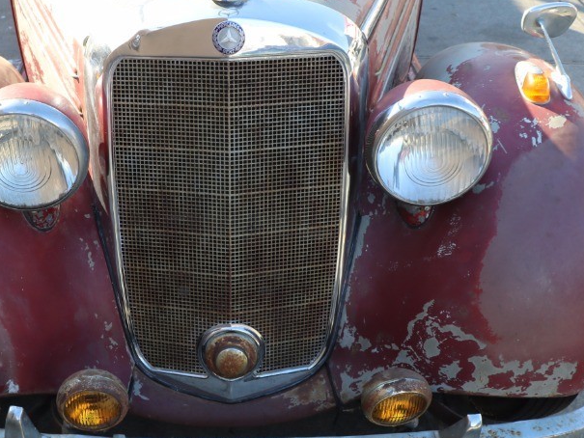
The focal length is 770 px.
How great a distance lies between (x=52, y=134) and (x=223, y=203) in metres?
0.46

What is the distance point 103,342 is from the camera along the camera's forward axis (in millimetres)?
2086

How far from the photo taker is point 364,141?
2.08 metres

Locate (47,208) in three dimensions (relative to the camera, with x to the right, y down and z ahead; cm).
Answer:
(-64, -3, 199)

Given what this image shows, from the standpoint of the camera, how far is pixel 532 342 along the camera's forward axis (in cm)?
206

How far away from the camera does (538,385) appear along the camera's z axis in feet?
6.94

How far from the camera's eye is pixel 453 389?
2.14 meters

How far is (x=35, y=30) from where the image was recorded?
8.92 ft

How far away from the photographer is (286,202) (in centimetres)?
204

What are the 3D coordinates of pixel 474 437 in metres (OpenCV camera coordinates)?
(0.44, 0.52, 1.93)

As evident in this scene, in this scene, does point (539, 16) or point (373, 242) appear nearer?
point (373, 242)

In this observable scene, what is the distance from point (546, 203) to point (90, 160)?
48.0 inches

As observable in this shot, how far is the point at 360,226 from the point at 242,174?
408 mm

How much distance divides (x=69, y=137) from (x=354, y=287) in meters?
0.88

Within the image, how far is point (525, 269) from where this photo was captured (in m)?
2.04

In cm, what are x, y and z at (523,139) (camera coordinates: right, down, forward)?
(62, -22, 215)

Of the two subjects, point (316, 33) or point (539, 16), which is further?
point (539, 16)

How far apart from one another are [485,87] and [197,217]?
3.11ft

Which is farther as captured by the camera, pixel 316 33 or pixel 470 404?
pixel 470 404

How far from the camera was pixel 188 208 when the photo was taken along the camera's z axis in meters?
2.00

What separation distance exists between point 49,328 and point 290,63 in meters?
0.93
